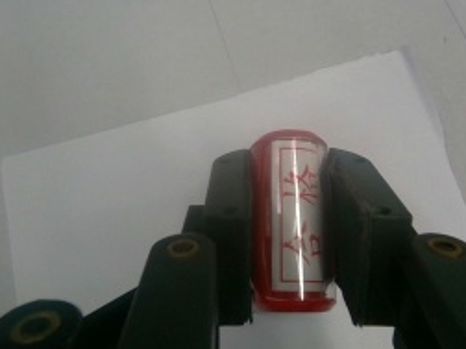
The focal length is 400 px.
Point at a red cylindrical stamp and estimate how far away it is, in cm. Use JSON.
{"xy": [293, 274], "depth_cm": 8.6}
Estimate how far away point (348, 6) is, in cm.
16.2
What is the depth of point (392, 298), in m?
0.08
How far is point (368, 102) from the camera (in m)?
0.15
